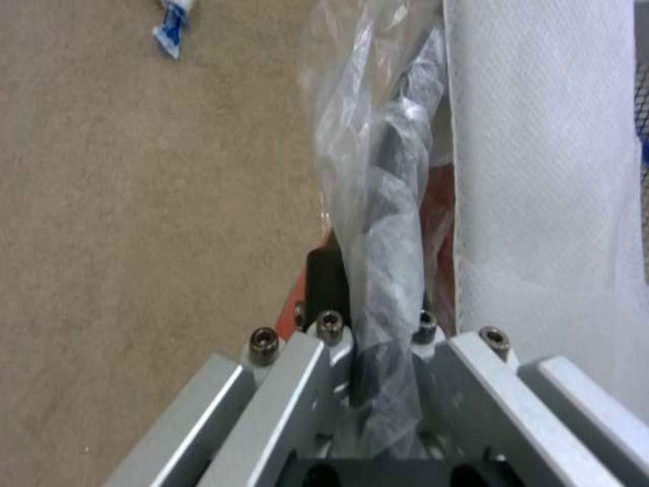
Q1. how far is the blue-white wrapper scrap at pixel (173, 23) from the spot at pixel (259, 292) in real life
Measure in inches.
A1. roughly 14.9 inches

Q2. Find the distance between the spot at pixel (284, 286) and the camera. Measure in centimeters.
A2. Depth: 47.2 centimeters.

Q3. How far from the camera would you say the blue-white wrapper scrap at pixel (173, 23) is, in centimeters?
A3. Maybe 55.5 centimeters.

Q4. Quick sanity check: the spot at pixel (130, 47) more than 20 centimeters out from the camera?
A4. yep

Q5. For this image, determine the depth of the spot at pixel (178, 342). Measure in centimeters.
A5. It's about 41.4 centimeters away.

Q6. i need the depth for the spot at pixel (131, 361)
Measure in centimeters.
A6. Somewhere near 39.5 centimeters.

